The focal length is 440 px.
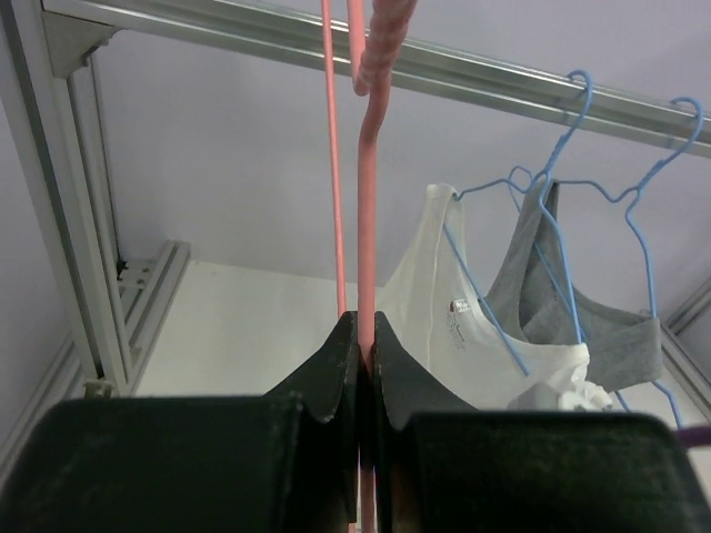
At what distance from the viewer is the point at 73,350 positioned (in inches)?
24.79

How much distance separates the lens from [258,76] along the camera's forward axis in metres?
0.599

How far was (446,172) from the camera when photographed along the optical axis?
0.716 metres

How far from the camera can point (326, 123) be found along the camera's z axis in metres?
0.649

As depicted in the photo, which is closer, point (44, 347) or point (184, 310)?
point (44, 347)

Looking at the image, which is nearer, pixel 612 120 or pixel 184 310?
pixel 612 120

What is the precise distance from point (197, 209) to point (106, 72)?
23.6 cm

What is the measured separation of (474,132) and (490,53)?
0.380ft

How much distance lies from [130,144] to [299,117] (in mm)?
263

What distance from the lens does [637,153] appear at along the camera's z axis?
70.9cm

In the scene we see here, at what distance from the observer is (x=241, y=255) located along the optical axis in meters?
0.808

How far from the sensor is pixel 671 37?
0.586 metres

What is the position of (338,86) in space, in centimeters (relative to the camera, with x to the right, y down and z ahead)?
(-3.3, -25.7, 61.3)

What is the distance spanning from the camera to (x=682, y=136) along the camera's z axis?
35.6cm

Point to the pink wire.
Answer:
(369, 222)

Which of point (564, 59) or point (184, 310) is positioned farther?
point (184, 310)

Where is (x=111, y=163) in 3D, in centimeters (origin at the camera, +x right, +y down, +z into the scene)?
(-39.1, -16.2, 67.3)

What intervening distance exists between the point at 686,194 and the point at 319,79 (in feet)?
2.214
